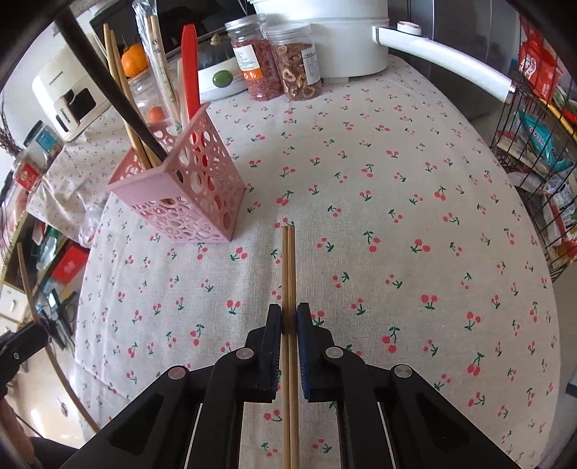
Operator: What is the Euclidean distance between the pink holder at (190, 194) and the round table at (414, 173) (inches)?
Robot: It's about 7.9in.
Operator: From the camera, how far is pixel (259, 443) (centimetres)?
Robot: It's about 11.8cm away.
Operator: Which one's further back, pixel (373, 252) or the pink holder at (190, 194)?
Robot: Pixel (373, 252) is further.
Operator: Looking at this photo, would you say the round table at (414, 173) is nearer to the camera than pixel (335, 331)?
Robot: No.
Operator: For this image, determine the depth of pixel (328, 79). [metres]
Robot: About 0.272m from the camera.
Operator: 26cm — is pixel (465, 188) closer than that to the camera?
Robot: Yes.
